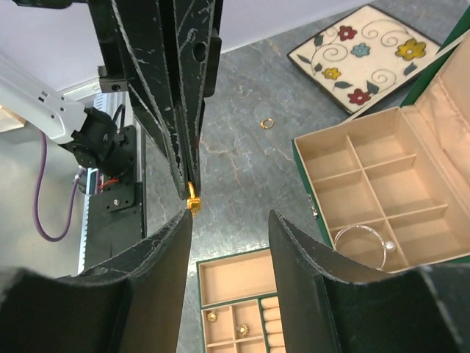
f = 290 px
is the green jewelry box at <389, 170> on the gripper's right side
Yes.
